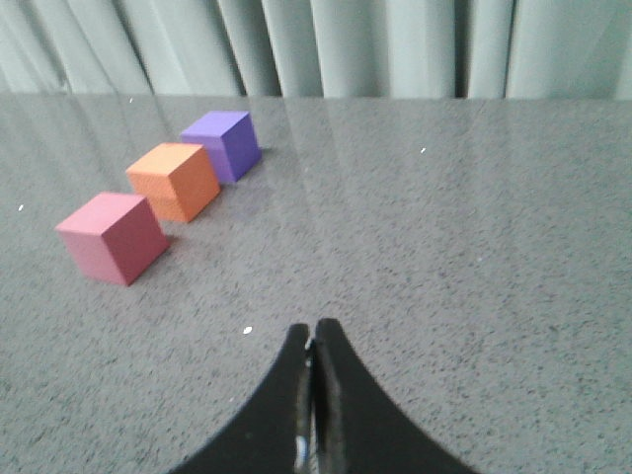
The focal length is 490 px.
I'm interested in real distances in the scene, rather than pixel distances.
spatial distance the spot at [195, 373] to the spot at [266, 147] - 34.7 cm
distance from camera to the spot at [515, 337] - 31.7 cm
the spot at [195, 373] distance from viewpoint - 34.6 cm
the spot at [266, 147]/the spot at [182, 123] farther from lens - The spot at [182, 123]
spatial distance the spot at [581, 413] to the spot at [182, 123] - 64.2 cm
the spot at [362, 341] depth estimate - 33.9 cm
